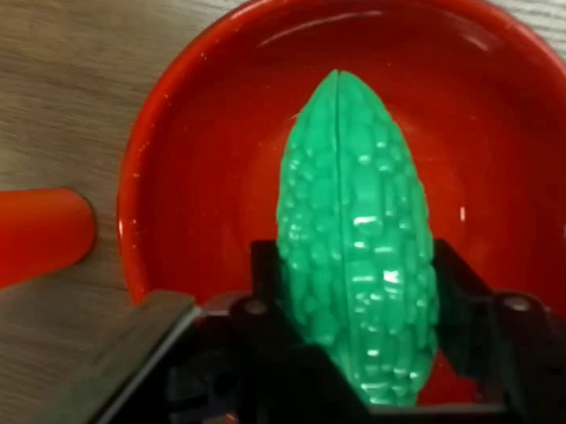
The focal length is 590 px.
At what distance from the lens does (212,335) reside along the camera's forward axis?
0.123m

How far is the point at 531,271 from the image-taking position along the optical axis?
0.219 m

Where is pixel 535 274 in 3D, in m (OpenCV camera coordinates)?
(0.091, 0.023, 0.217)

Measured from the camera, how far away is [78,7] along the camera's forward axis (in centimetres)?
25.9

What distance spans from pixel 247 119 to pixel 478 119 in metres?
0.089

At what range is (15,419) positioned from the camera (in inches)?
10.73

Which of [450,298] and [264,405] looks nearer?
[264,405]

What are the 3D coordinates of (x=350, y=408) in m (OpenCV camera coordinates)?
(0.010, 0.029, 0.088)

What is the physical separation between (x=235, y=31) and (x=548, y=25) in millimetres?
129

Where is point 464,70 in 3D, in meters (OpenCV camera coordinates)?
(0.065, -0.051, 0.215)

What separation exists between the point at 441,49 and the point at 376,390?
0.411 ft

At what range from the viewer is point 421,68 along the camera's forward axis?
22.3 cm

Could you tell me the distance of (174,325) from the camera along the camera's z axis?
11.5 cm

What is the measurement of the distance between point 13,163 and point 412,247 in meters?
0.199

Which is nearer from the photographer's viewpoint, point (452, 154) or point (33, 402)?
point (452, 154)

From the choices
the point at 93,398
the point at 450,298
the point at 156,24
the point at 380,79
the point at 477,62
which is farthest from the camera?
the point at 156,24

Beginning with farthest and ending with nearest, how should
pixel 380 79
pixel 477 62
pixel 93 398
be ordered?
1. pixel 380 79
2. pixel 477 62
3. pixel 93 398

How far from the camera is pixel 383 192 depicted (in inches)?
6.13

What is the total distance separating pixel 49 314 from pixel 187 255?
0.087m

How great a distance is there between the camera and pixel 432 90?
0.752 feet

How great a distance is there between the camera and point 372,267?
14.8 cm

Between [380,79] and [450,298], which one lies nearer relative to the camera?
[450,298]

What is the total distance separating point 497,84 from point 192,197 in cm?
12.0
